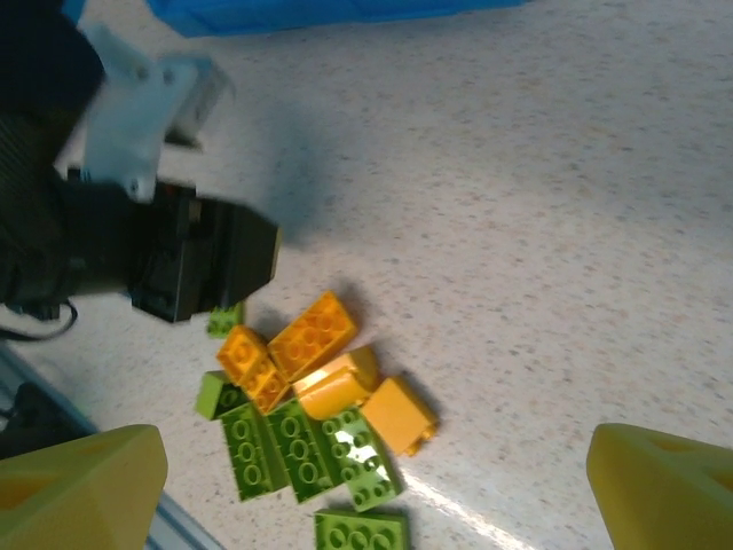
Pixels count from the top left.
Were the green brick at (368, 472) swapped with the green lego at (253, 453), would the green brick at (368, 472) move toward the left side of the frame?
Yes.
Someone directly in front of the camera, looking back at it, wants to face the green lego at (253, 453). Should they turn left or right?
Right.
